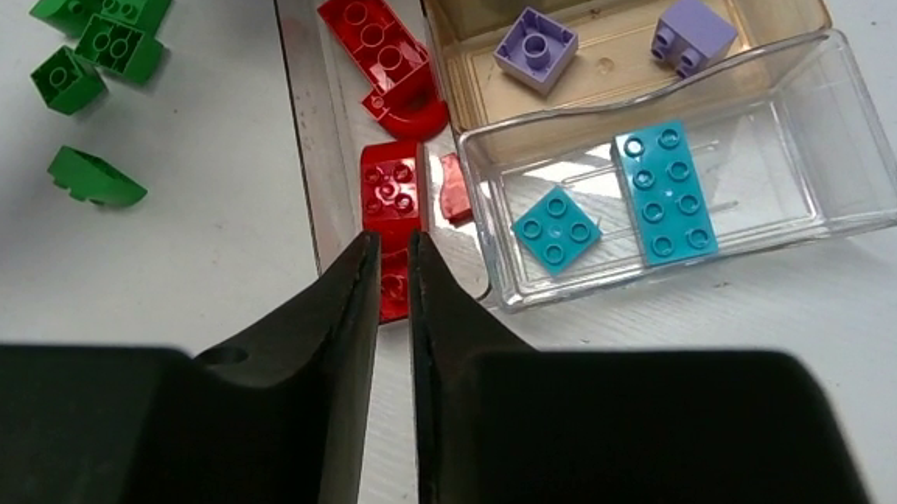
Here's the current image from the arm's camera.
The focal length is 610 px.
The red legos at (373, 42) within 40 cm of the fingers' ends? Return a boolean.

True

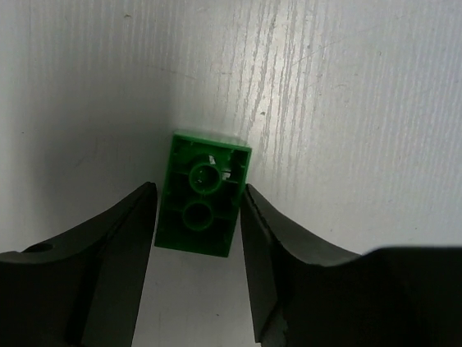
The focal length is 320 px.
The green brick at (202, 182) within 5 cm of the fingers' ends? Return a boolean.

True

